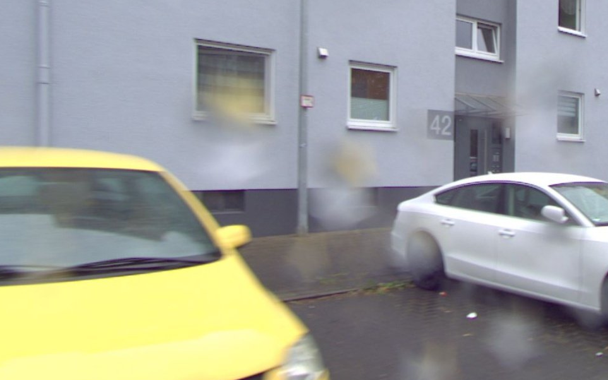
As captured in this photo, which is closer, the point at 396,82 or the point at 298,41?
the point at 298,41

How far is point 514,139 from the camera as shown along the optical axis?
14.5 metres

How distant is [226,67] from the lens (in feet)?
35.5

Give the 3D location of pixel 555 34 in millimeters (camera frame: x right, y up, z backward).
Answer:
(6384, 3810, -15097)

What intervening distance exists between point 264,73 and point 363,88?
4.35m

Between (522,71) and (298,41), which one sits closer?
(298,41)

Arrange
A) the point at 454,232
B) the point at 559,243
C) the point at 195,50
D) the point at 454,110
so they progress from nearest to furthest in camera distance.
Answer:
the point at 559,243 → the point at 454,232 → the point at 195,50 → the point at 454,110

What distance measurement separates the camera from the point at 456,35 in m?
16.2

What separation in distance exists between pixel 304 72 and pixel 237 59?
1.14 metres

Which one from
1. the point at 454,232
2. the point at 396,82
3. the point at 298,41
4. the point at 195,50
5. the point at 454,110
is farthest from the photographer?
the point at 454,110

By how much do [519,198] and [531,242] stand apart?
0.88m

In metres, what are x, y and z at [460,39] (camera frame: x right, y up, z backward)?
(4.13, 3.84, -16.06)

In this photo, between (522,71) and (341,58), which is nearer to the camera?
(341,58)

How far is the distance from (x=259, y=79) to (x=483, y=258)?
591cm

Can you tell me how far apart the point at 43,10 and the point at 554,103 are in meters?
11.6

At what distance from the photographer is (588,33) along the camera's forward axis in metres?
15.7

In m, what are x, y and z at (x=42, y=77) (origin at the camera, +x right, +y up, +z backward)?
(-3.51, 1.49, -9.18)

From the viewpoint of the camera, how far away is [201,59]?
10.7 m

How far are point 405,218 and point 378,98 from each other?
7.25 meters

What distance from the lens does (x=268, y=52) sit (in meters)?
11.1

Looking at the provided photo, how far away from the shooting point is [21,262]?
4.41 m

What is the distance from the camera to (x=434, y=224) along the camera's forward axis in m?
7.31

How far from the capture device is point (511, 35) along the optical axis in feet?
47.6
